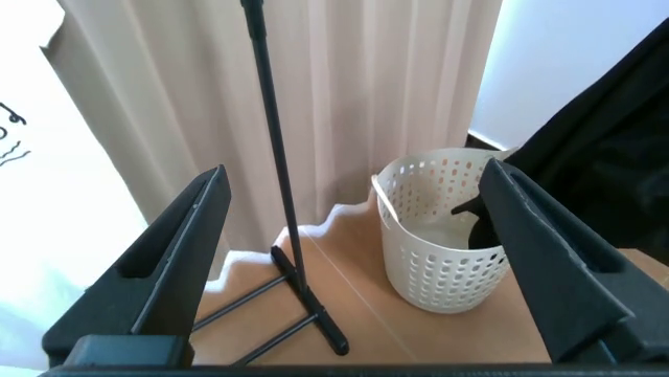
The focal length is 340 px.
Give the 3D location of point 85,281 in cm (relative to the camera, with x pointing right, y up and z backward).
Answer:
(-47.8, -17.9, -66.4)

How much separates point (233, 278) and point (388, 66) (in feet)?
2.684

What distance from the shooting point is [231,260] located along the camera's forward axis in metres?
1.145

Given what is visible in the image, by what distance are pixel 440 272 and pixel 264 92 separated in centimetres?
55.5

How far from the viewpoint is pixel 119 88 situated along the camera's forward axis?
625mm

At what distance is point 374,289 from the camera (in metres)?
1.045

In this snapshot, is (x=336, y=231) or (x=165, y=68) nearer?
(x=165, y=68)

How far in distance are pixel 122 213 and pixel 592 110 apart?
799mm

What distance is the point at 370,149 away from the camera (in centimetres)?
116.0

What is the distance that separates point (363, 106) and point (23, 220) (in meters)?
0.809

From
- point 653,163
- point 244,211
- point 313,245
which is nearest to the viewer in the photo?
point 653,163

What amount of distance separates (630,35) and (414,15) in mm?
577

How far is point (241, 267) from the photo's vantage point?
1.142 metres

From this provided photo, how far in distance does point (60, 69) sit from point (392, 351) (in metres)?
0.926

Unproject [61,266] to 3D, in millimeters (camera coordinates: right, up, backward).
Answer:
(-485, -139, -613)

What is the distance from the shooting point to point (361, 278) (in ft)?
3.543

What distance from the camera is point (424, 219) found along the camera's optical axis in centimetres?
116.6

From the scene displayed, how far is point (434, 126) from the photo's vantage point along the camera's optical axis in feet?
4.446

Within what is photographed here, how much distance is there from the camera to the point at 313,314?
96.8 cm

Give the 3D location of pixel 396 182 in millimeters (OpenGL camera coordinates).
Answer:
(196, 19, -1018)

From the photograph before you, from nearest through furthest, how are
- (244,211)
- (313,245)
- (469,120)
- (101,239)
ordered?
(101,239) < (244,211) < (313,245) < (469,120)

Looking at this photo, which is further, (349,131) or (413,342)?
(349,131)
